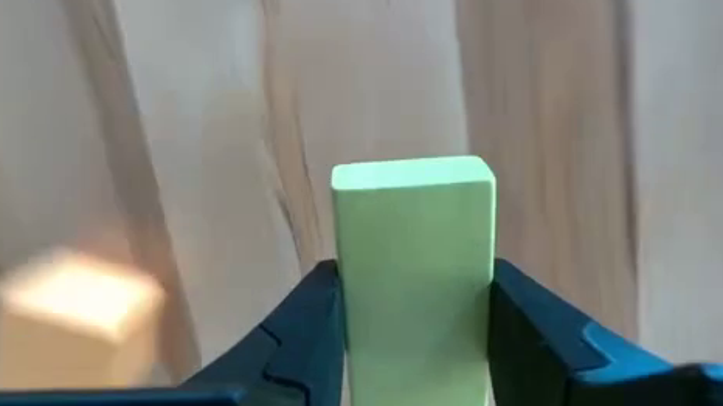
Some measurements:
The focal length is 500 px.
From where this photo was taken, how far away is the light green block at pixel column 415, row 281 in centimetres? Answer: 9.3 cm
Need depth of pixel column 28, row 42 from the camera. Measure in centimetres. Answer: 13.5 cm
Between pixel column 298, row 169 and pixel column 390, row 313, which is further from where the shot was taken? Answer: pixel column 298, row 169
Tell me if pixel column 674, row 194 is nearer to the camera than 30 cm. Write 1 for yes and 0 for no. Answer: 1
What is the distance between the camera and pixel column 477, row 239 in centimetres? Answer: 9.0 cm
